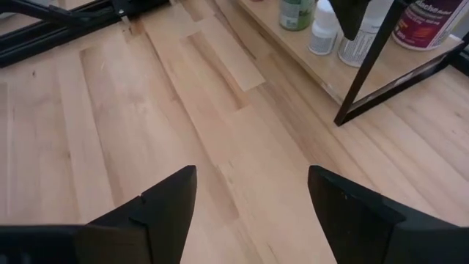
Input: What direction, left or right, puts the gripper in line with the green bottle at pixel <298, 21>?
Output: Right
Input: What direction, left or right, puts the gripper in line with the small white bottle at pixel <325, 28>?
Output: Right
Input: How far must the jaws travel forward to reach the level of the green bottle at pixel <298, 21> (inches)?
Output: 11.4 in
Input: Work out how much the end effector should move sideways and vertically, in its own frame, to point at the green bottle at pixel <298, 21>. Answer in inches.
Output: Right 3.4 in and up 3.5 in
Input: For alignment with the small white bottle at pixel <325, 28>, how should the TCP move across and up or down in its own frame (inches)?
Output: Right 4.2 in and up 2.9 in
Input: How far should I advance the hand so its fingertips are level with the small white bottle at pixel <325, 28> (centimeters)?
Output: 23.5 cm
